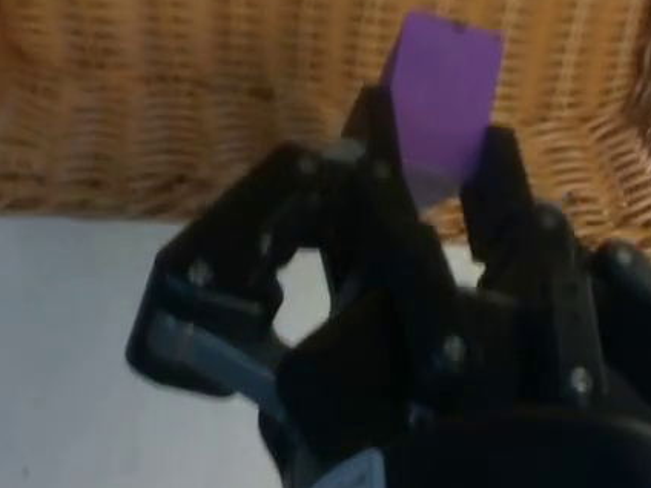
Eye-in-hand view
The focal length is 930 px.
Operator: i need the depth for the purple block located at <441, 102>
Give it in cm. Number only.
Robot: 22.3
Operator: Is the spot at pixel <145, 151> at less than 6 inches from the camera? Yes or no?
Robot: No
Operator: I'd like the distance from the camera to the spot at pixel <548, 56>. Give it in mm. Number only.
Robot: 352
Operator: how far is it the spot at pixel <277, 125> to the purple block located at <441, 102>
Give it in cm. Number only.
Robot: 12.5
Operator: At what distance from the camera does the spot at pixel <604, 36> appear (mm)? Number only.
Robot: 351
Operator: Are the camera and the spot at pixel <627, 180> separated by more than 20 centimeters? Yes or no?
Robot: Yes
